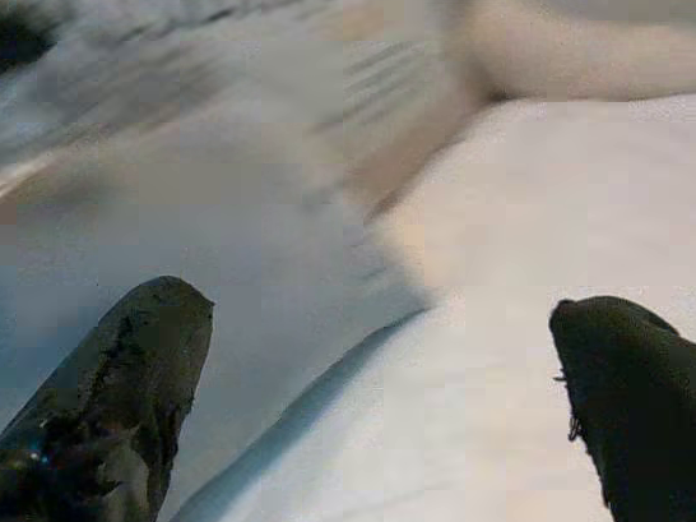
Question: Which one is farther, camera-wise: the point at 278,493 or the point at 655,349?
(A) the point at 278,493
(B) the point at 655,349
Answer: A

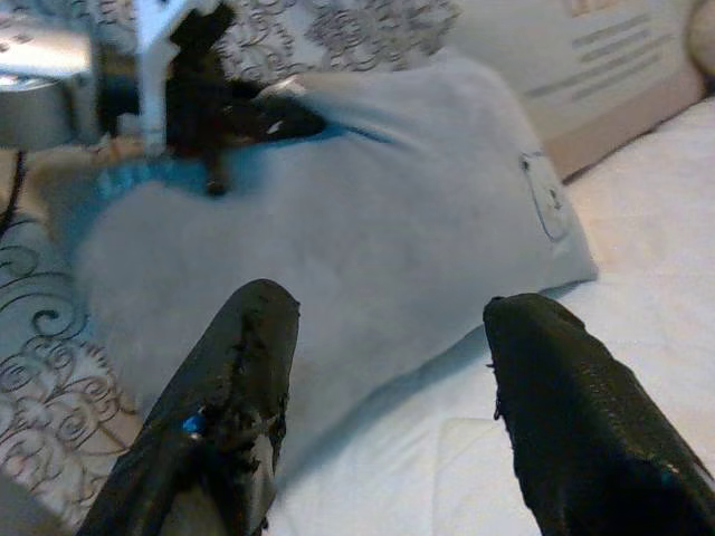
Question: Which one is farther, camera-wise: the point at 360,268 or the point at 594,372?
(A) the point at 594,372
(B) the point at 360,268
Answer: B

